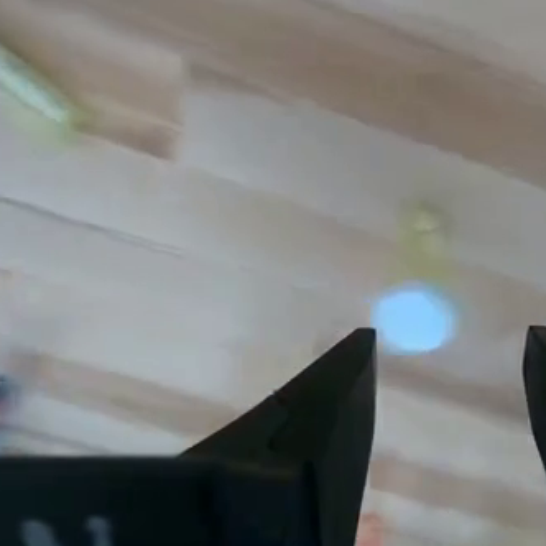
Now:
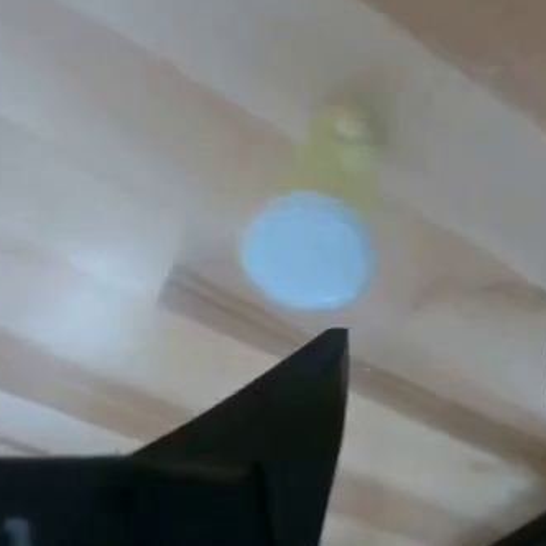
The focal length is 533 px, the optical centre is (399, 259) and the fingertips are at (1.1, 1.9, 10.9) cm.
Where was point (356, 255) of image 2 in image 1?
[446, 311]
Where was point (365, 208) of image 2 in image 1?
[449, 274]
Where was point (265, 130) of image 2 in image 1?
[370, 237]
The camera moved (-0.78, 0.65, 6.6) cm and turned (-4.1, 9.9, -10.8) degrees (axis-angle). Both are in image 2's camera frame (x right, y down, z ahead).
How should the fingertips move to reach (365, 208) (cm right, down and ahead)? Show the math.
Same point in image 1: (449, 274)
Lens distortion: small
Corrected for the turn = (449, 274) rotated by (4.1, -9.9, 10.8) degrees = (357, 236)
Parallax in y = 236 - 208 = 28 px
Pixels from centre = 236 - 259 = -23 px
Depth = (focal length · move down - pixels from centre · move ahead) / parallax = (533 · 0.65 - (-23) · 6.6) / 28 = (346.45 - (-151.8)) / 28 = 498.25 / 28 = 17.8 cm
Right of the camera = (x - centre x) · depth / focal length = (365 - 399) · 17.8 / 533 = -1.1 cm
Down from the camera = (y - centre y) · depth / focal length = (208 - 259) · 17.8 / 533 = -1.7 cm
From the fingertips = (right, down, depth) - fingertips = (-1.1, -1.7, 17.8) - (1.1, 1.9, 10.9) = (-2.2, -3.6, 6.9) cm
Between the fingers? no
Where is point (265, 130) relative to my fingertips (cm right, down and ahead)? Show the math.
Same point in image 1: (370, 237)
Lens distortion: small
Corrected for the turn = (370, 237) rotated by (4.1, -9.9, 10.8) degrees = (284, 184)
Parallax in y = 184 - 130 = 54 px
Pixels from centre = 184 - 259 = -75 px
Depth = (focal length · move down - pixels from centre · move ahead) / parallax = (533 · 0.65 - (-75) · 6.6) / 54 = (346.45 - (-495)) / 54 = 841.45 / 54 = 15.6 cm
Right of the camera = (x - centre x) · depth / focal length = (265 - 399) · 15.6 / 533 = -3.9 cm
Down from the camera = (y - centre y) · depth / focal length = (130 - 259) · 15.6 / 533 = -3.8 cm
From the fingertips = (right, down, depth) - fingertips = (-3.9, -3.8, 15.6) - (1.1, 1.9, 10.9) = (-5.0, -5.7, 4.7) cm
Between the fingers? no
